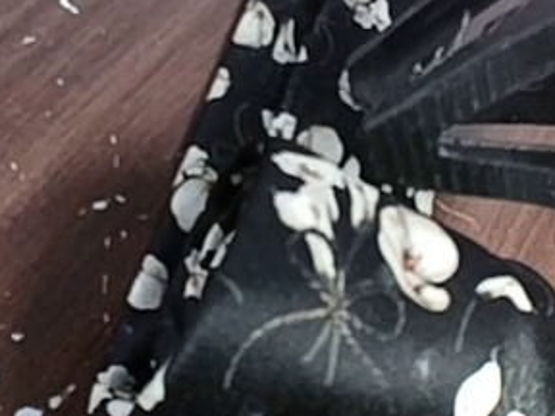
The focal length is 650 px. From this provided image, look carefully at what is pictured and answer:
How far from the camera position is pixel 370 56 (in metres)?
0.150

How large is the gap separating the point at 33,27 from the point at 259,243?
0.331 feet

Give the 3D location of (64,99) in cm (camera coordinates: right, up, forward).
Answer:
(-5.1, 2.6, 14.8)

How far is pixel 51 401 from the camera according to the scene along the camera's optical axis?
0.123 meters

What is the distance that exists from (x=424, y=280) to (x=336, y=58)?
0.104 metres

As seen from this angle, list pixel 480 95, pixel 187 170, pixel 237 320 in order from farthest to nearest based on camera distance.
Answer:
pixel 187 170 > pixel 480 95 > pixel 237 320

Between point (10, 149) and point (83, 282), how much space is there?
0.034 m

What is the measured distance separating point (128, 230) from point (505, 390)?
3.51 inches

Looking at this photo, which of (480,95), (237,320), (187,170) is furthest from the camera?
(187,170)

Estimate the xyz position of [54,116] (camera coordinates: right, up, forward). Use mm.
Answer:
(-52, 21, 145)

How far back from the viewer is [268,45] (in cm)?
17.6

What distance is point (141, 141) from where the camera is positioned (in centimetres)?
15.3

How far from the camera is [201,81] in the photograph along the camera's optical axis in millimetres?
167

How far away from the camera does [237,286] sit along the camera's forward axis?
0.081m

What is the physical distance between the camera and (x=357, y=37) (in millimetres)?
187

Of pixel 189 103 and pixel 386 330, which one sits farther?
pixel 189 103

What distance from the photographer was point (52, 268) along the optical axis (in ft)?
0.436

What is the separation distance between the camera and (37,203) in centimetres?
13.6

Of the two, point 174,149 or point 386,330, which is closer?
point 386,330

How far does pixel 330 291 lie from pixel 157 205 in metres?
0.074

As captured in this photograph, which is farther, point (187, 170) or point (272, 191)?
point (187, 170)

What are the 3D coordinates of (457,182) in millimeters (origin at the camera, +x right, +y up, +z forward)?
(36, 5, 126)
